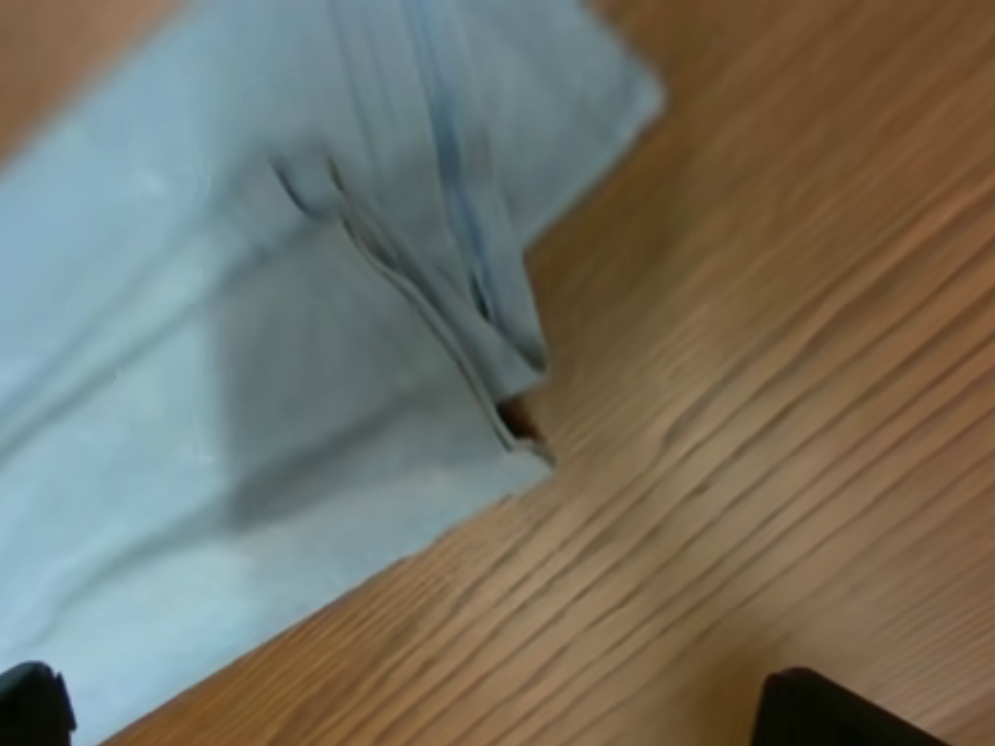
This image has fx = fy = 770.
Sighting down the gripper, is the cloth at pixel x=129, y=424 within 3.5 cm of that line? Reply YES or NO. NO
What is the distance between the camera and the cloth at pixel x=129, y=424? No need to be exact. Roughly 21 cm
